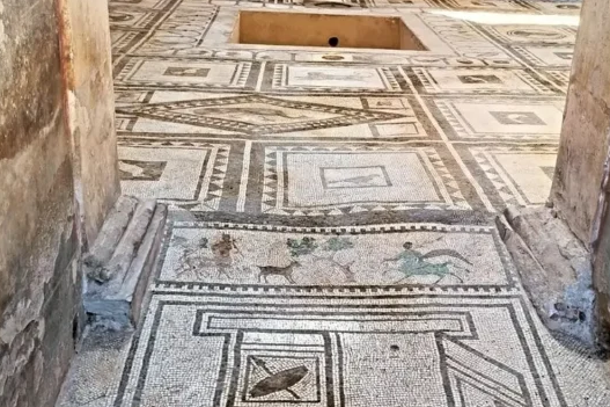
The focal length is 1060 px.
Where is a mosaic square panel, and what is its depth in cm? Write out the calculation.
Pixel: (336, 257)
Opposite edges: (166, 257), (506, 261)
Size in the image = √((506 − 166)² + (261 − 257)²) = 340 px
Actual size ≈ 156.3 cm
Depth = focal length × actual size / size in the image = 1060 × 156.3 / 340 = 487.3 cm
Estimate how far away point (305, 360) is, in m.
4.13
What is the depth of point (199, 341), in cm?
420.4
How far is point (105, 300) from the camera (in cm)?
417.9
